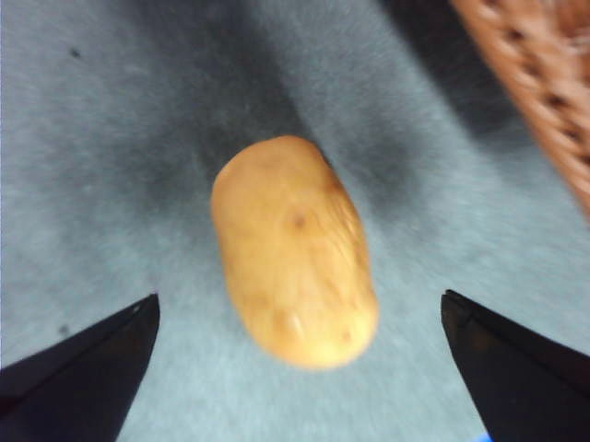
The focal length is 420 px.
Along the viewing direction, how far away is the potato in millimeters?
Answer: 143
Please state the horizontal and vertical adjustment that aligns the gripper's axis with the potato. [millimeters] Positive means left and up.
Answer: [3, 12]
